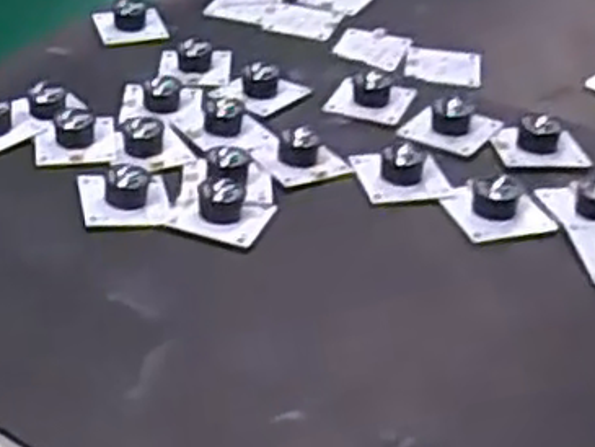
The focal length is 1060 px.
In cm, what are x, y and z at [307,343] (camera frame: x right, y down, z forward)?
(0.3, 4.8, 43.8)

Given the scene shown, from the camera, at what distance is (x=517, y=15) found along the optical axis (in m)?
0.752

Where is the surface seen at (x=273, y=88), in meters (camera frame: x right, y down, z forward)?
(-0.015, -0.077, 0.614)

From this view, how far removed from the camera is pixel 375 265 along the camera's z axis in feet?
1.598

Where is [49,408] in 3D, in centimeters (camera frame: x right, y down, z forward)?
(-9.1, 6.9, 38.6)

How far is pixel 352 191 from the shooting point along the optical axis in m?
0.536

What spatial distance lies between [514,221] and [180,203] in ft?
0.517

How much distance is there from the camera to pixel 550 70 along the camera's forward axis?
2.239ft

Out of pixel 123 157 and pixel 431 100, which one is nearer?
pixel 123 157

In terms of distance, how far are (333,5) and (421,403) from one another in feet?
1.256

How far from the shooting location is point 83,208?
0.495 m

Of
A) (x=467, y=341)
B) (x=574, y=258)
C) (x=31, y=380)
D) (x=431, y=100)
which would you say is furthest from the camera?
(x=431, y=100)

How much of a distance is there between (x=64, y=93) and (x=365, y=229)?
18.3cm

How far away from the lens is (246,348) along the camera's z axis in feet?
1.408

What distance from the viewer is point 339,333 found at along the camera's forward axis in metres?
0.447

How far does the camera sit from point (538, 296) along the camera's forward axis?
0.481 m

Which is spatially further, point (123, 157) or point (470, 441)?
point (123, 157)

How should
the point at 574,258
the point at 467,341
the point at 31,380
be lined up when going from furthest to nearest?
the point at 574,258 > the point at 467,341 > the point at 31,380

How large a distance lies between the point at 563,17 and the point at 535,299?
0.338m

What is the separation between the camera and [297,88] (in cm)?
61.6

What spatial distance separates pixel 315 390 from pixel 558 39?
391 mm

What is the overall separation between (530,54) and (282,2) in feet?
0.538

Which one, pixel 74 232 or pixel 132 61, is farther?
pixel 132 61
